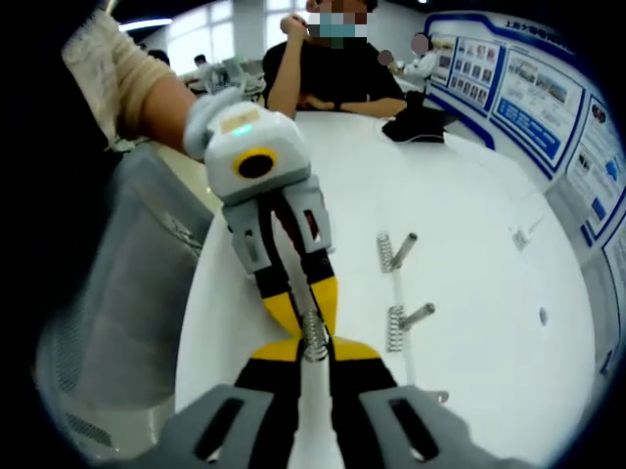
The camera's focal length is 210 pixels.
Question: What's the depth to the spot at 310,414?
Answer: 14.5 cm or so.

Question: What's the depth of the spot at 463,245 in this frame?
Answer: Roughly 27.3 cm.

Question: distance from camera to the spot at 296,178?
Answer: Somewhere near 15.5 cm.

Question: Is the spot at 206,294 or the spot at 307,180 the nearer one?
Answer: I'd say the spot at 307,180.

Question: How much is the distance from the spot at 341,125 to the spot at 310,414?
Answer: It's about 61.2 cm.

